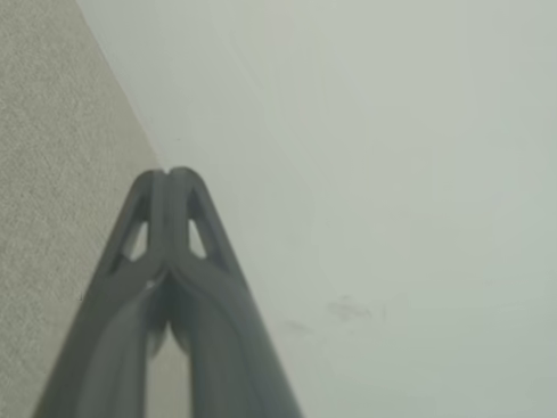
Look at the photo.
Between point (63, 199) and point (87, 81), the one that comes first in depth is point (63, 199).
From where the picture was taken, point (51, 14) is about 30.2 cm away.
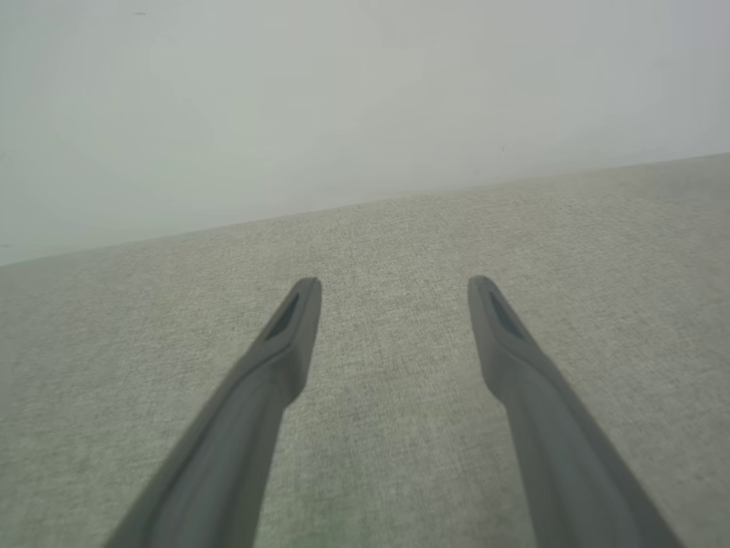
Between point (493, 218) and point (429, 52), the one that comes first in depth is point (493, 218).
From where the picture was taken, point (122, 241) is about 53.8 cm away.
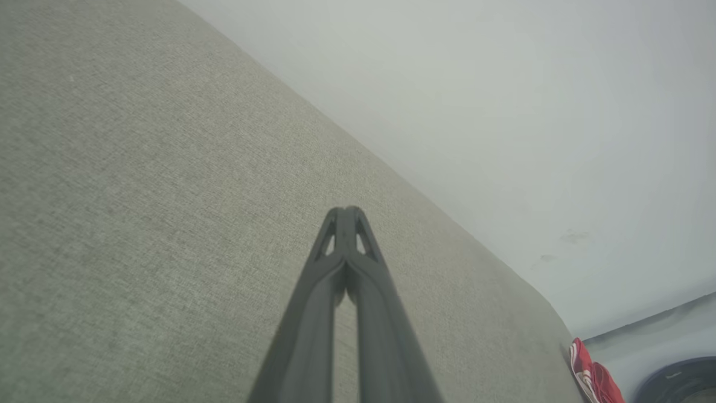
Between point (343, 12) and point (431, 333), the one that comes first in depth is point (431, 333).
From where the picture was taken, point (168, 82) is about 25.4 cm away.
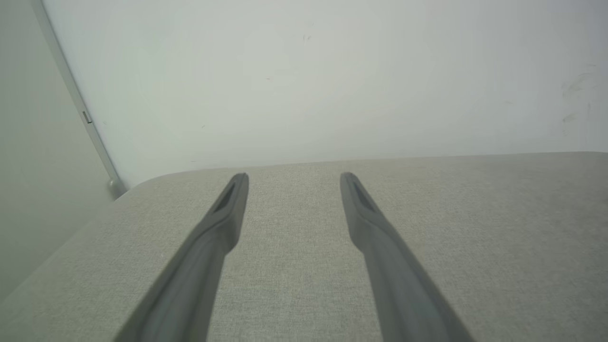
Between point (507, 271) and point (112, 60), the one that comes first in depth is point (507, 271).
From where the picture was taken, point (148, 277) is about 26.4 cm away.
